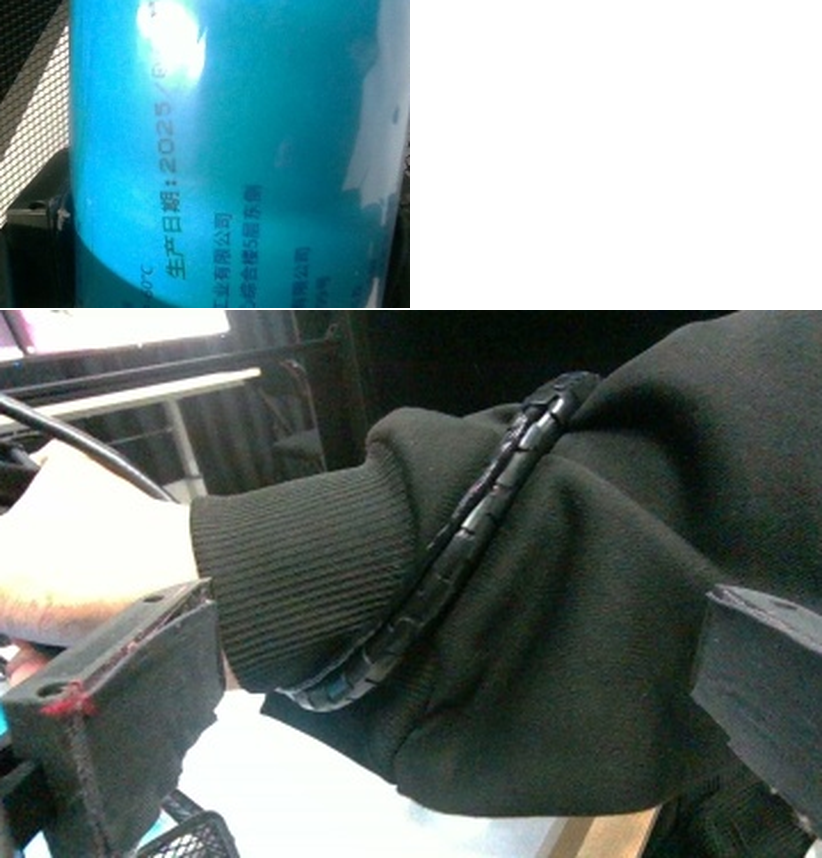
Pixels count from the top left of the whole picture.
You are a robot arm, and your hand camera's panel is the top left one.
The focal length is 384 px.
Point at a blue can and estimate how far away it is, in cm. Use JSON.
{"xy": [243, 143], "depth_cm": 5.3}
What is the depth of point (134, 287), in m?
0.061
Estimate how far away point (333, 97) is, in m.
0.052
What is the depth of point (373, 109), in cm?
5.5
